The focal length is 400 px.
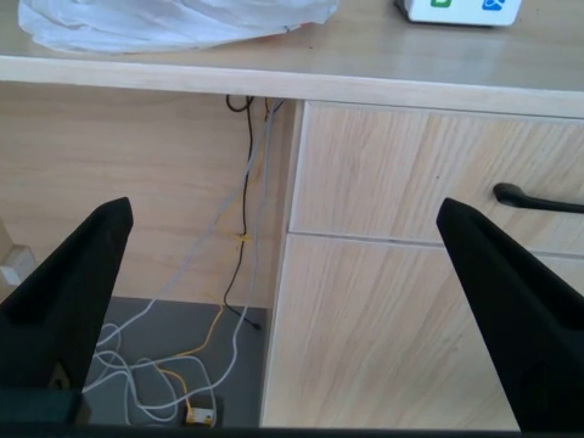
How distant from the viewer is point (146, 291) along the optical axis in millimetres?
1271

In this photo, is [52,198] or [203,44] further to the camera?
[52,198]

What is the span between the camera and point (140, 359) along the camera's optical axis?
114.2 centimetres

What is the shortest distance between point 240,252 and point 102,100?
0.522m

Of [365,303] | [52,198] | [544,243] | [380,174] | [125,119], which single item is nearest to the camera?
[380,174]

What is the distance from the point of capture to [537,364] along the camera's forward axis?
88 millimetres

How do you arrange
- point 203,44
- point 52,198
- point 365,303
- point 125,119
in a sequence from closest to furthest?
point 203,44
point 365,303
point 125,119
point 52,198

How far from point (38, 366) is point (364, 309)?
43.0 centimetres

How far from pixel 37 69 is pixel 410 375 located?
0.557 meters

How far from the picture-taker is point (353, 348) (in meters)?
0.526

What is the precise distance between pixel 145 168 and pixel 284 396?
625mm

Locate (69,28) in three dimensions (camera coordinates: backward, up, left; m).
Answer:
(-0.306, 0.150, 0.175)

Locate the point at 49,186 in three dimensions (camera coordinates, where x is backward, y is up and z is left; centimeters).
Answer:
(-100.5, 8.4, 63.6)

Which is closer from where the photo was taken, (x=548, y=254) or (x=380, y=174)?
(x=380, y=174)

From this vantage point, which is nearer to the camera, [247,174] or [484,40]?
[484,40]

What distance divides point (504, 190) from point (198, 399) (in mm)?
998

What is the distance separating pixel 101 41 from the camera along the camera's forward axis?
299 mm

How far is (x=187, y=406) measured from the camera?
3.476 feet

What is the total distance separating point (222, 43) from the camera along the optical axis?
305 mm

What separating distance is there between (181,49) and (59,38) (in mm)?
97

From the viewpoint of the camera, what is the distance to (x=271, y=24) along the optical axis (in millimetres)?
297

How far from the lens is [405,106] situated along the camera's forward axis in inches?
12.16

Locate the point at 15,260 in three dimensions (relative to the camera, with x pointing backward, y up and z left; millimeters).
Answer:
(-1097, -122, 801)
